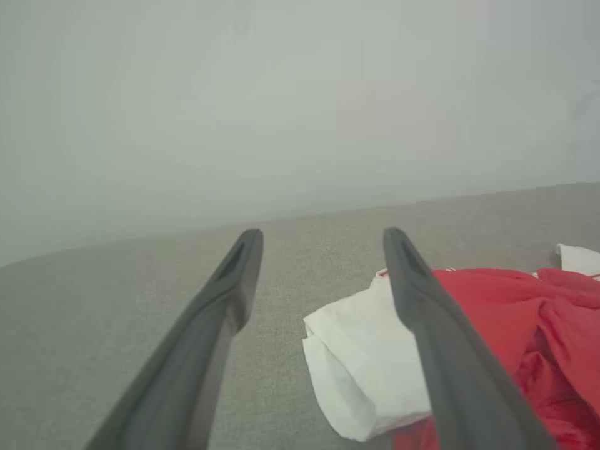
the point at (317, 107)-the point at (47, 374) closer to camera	The point at (47, 374).
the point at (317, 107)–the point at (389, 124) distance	14.4 centimeters.
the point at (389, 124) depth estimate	56.3 centimeters.
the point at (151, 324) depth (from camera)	29.2 centimeters.
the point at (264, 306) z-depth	29.7 centimeters.
